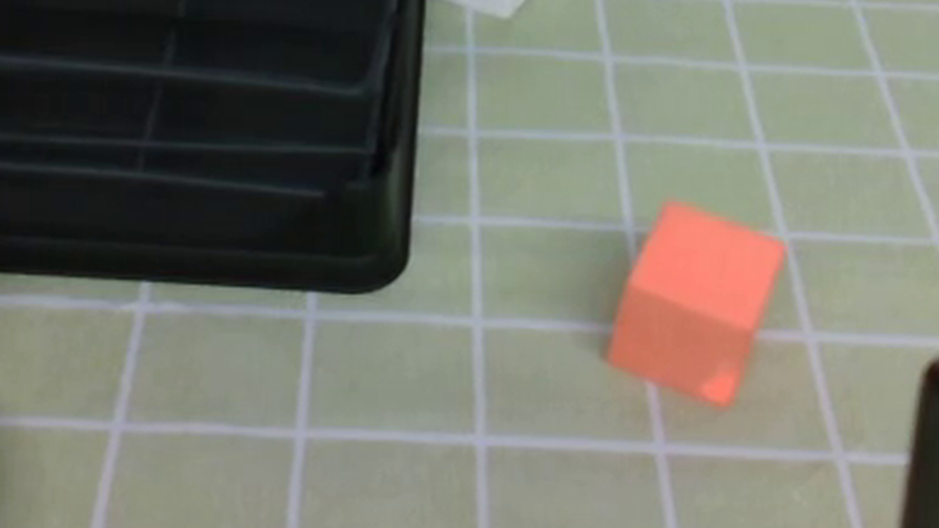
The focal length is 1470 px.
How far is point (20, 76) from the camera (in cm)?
44.4
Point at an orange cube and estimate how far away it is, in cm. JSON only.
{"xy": [696, 298], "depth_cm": 40.4}
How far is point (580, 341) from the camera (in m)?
0.431
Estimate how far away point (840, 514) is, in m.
0.397
